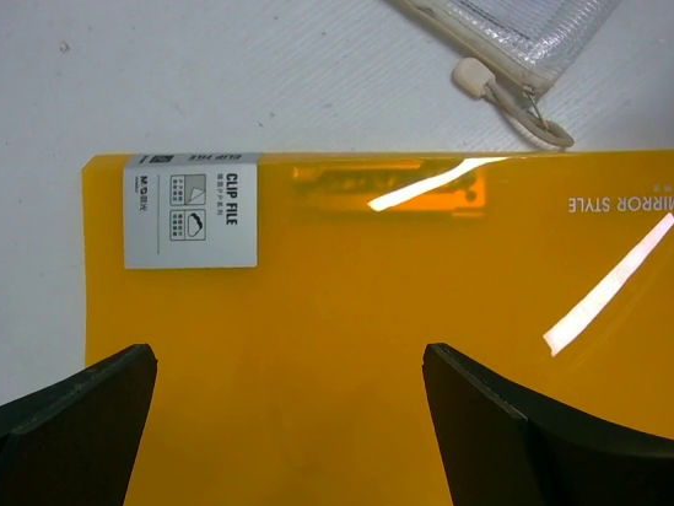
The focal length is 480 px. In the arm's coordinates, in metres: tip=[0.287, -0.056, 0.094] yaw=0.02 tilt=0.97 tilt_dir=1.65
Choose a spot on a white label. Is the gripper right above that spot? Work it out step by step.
White label: at (192, 211)
Going straight down, the gripper lands at: (311, 349)
Error right in the picture ≈ -0.059 m
Error up in the picture ≈ 0.070 m
Picture right, in the arm's axes = (cos(yaw), sin(yaw)) = (cos(0.02), sin(0.02)) = (1.000, 0.020)
Picture up, in the arm's axes = (-sin(yaw), cos(yaw)) = (-0.020, 1.000)
Move = error right × picture right + error up × picture up = -0.059 × (1.000, 0.020) + 0.070 × (-0.020, 1.000) = (-0.060, 0.069) m
Target = tip + move = (0.287, -0.056) + (-0.060, 0.069) = (0.227, 0.013) m
Distance to move = √((-0.060)² + 0.069²) = 0.091 m
Lined up (within 0.02 m)? 0.091 ≥ 0.02, so no
